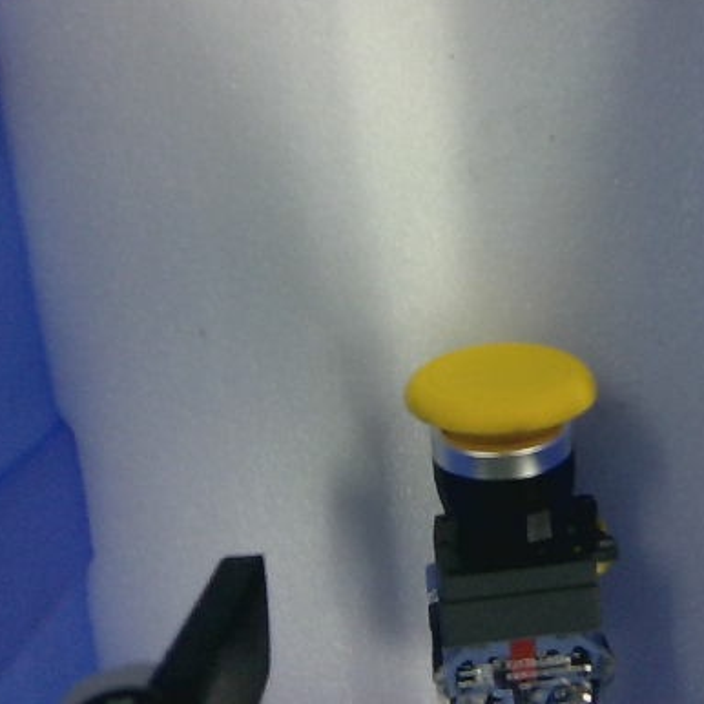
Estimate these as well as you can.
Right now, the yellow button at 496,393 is 34 mm from the gripper tips.
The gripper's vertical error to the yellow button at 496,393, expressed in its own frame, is 31 mm up.
